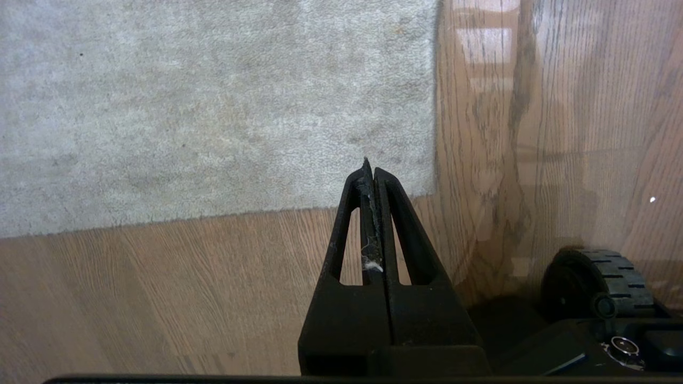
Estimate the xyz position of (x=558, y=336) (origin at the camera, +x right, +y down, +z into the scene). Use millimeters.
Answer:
(225, 141, 356)

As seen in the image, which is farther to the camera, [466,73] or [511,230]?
[511,230]

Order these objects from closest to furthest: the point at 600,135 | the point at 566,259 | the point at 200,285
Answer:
the point at 600,135, the point at 566,259, the point at 200,285

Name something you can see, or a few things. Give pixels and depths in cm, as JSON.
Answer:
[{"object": "black base wheel", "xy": [597, 283], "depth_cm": 44.3}]

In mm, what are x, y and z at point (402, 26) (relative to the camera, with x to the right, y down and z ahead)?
(70, -198, 394)

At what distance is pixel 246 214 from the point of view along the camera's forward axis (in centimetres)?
51.8

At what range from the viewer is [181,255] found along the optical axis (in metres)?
0.554

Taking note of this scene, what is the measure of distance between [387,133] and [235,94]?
0.198m

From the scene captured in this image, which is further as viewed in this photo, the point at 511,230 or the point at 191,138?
the point at 511,230

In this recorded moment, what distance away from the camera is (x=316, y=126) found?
44.6 cm

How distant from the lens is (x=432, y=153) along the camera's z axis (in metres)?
0.467

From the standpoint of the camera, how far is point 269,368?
2.126 feet

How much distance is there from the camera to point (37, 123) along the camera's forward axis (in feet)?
1.531

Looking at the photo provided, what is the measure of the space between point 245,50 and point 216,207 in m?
0.221

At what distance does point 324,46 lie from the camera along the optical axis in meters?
0.409

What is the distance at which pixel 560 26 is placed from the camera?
1.336 ft

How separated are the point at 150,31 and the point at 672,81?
0.643m

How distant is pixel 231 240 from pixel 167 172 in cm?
13.6
